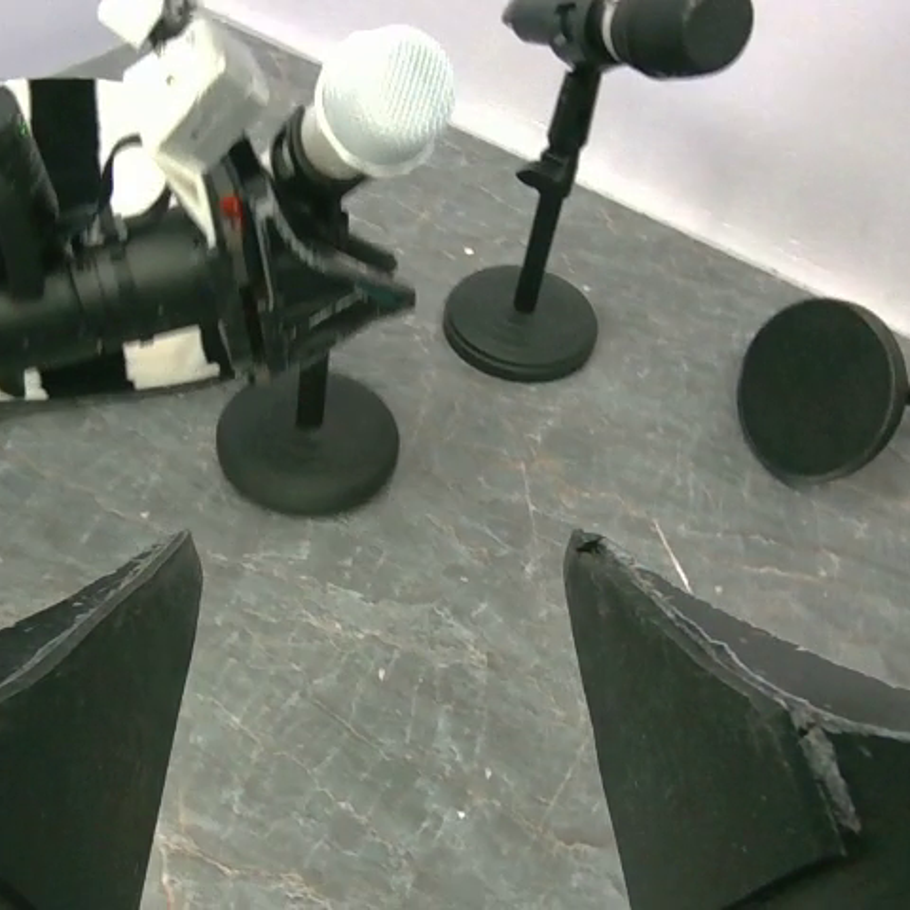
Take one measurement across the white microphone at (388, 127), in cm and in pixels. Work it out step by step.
Actual span: about 4.9 cm
Edge pixels: (316, 85), (431, 152)
Span in the image = sqrt((431 - 316)^2 + (152 - 85)^2) = 133 px
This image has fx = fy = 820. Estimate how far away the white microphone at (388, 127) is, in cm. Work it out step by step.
Depth = focal length * actual span / span in the image = 820 * 4.9 / 133 = 30.2 cm
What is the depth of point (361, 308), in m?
0.42
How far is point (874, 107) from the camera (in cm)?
58.5
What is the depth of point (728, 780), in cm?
8.0
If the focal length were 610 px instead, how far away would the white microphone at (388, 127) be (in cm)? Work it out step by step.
Depth = focal length * actual span / span in the image = 610 * 4.9 / 133 = 22.5 cm
